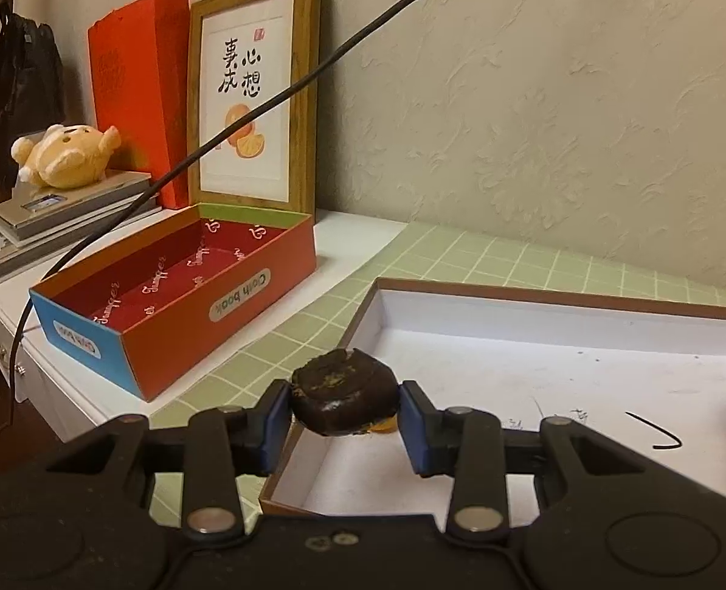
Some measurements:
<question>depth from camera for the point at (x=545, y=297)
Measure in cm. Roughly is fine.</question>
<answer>~32 centimetres</answer>
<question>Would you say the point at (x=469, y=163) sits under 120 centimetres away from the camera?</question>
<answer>Yes</answer>
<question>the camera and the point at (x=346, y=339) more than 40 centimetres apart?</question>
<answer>No</answer>
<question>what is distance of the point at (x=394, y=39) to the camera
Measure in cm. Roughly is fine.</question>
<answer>~50 centimetres</answer>
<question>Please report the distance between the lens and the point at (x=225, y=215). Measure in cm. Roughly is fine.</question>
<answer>~50 centimetres</answer>
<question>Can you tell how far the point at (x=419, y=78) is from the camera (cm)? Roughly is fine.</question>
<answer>~51 centimetres</answer>
